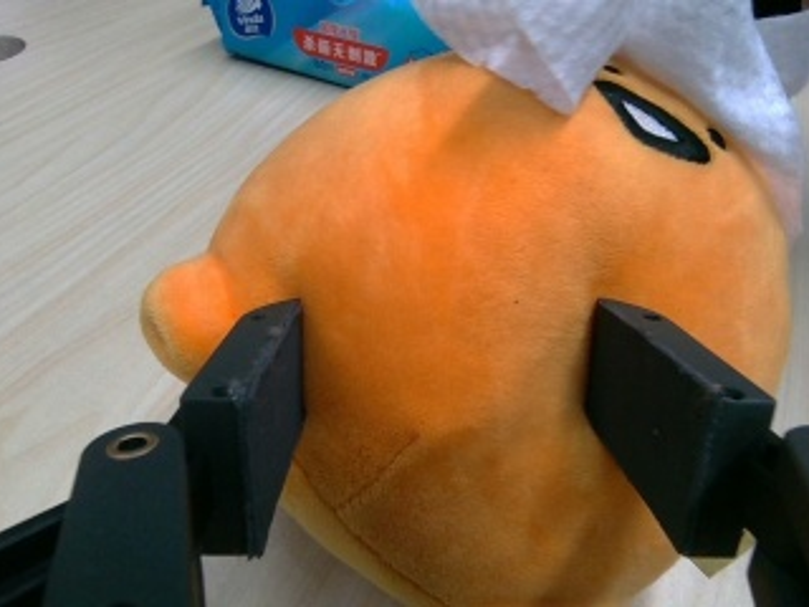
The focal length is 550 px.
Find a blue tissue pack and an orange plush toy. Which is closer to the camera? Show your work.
Blue tissue pack: at (337, 41), depth ≈ 30.1 cm
Orange plush toy: at (501, 208), depth ≈ 10.6 cm
Depths: 10.6 < 30.1
Closer: orange plush toy
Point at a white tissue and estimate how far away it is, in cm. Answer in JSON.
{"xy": [736, 64], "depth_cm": 12.1}
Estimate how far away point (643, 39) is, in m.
0.120
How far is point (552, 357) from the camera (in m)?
0.090
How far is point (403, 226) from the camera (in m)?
0.090
